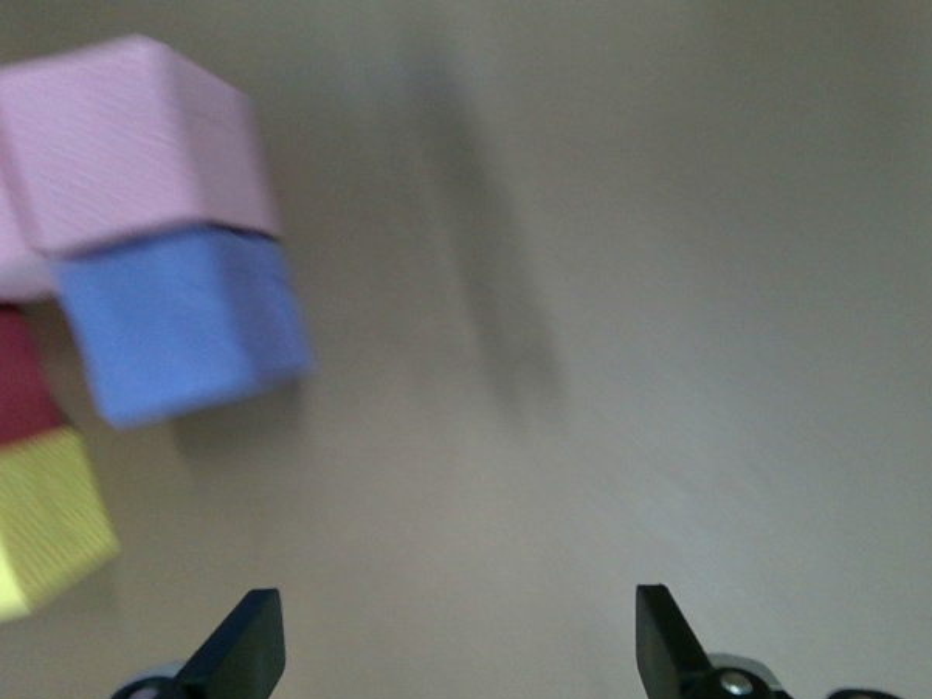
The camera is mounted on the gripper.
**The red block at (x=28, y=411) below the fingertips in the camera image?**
no

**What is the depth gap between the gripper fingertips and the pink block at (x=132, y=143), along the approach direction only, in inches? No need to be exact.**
approximately 2 in

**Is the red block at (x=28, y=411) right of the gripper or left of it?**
left

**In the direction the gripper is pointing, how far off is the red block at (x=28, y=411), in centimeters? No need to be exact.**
approximately 10 cm

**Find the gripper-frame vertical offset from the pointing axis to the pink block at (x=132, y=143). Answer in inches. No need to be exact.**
up: 5 in

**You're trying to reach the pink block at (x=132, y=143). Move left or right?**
left

